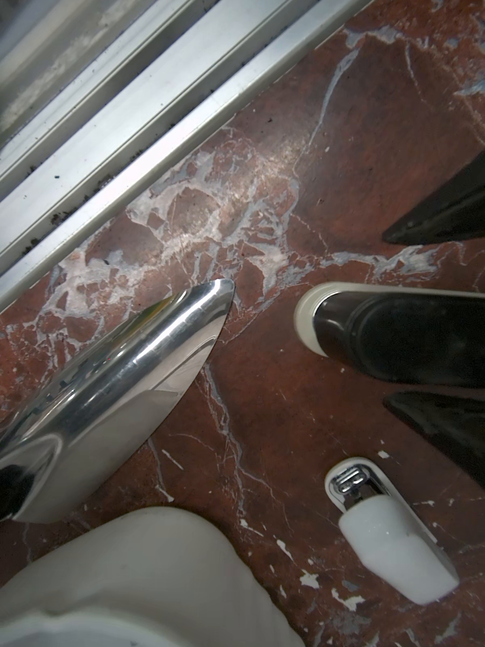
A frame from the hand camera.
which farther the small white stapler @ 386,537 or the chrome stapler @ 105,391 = The chrome stapler.
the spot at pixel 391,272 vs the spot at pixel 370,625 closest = The spot at pixel 391,272.
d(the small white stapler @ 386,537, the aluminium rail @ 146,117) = 8.4 in.
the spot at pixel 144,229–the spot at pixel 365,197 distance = 4.1 in.
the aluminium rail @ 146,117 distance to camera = 5.3 in.
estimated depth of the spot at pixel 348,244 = 5.3 in.
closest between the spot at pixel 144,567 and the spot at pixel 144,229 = The spot at pixel 144,567.
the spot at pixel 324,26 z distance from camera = 4.9 in.
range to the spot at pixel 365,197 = 5.1 in.
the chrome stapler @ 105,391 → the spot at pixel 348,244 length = 5.3 in.
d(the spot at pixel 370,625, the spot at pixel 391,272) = 7.7 in.
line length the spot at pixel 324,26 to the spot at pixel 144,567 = 9.7 in.
